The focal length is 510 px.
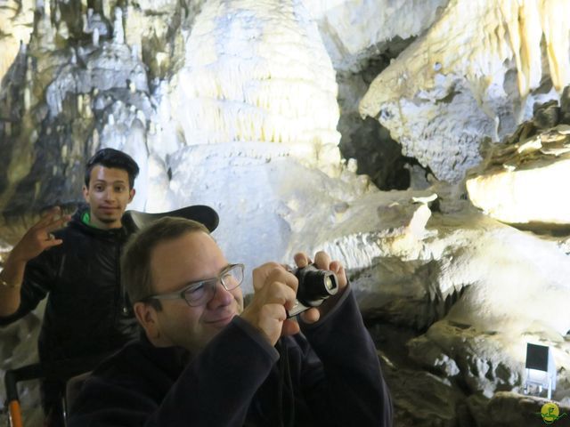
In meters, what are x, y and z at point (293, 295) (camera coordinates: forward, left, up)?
(0.68, -0.01, -0.11)

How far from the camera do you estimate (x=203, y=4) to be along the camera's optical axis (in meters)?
4.45

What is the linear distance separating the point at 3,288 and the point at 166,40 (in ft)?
12.6

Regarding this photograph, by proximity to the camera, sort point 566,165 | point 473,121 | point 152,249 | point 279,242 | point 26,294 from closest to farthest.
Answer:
point 152,249 → point 26,294 → point 566,165 → point 279,242 → point 473,121

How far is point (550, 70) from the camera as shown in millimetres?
3783

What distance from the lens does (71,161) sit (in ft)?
13.5

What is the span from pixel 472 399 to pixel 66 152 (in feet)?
11.4

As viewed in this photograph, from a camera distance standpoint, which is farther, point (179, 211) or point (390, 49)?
point (390, 49)

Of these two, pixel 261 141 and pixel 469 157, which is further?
pixel 469 157

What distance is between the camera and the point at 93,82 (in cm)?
418

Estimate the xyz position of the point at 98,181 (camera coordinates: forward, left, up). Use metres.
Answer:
(1.56, 0.57, 0.10)

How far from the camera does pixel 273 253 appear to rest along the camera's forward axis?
12.0 feet

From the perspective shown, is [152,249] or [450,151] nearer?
[152,249]

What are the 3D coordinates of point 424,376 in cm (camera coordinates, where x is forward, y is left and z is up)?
(239, -65, -76)

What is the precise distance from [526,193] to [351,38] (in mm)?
3651

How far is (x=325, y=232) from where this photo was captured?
11.2ft

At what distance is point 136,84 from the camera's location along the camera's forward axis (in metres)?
4.28

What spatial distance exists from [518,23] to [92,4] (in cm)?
359

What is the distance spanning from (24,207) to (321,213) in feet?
8.11

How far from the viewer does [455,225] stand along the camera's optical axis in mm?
3117

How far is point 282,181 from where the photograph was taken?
3865mm

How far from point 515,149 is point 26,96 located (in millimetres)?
3624

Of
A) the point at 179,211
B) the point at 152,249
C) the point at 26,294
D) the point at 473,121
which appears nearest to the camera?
the point at 152,249
